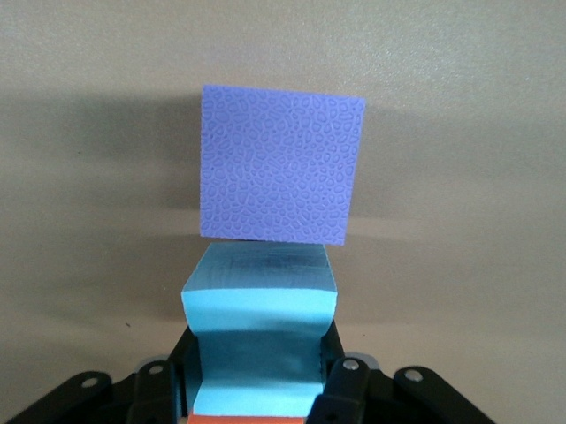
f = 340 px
What's the distance to the blue block seen at (259,341) from the camera position? Measure in cm. A rough figure will do.

13 centimetres.

What depth would a depth sensor at the camera report for the purple block seen at (280,166)? Measure in cm. A rough figure will do.

13 centimetres.

Would you say the spot at (353,218) is behind the spot at (245,314), depth-wise, from the camera's view?

Yes.

